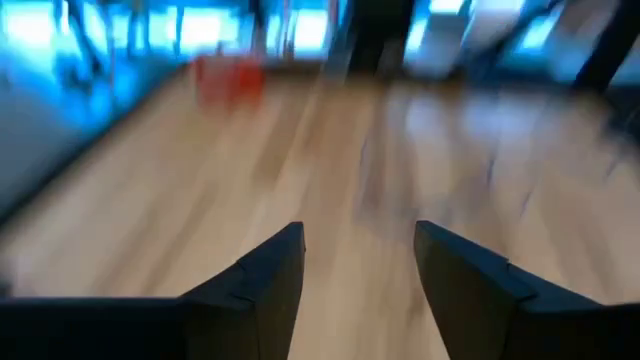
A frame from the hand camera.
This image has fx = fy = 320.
Out of the surface at x=241, y=81 and the surface at x=336, y=157, which one is the farther away? The surface at x=241, y=81
What's the camera's distance to the surface at x=245, y=64? Write numbers in words. Five hundred twenty-two millimetres
Quick one: the surface at x=397, y=271 nearer the lens than the surface at x=599, y=129? Yes
Depth to the surface at x=251, y=169, please. Write numbers in words. Four hundred twenty-nine millimetres
How far away does the surface at x=174, y=82 sit from the point where this was shot? Write numbers in words. Six hundred nineteen millimetres
Estimate how far the surface at x=336, y=157 lies from the surface at x=397, y=271 in the physical scene. Write numbers in words. One hundred eighty-six millimetres
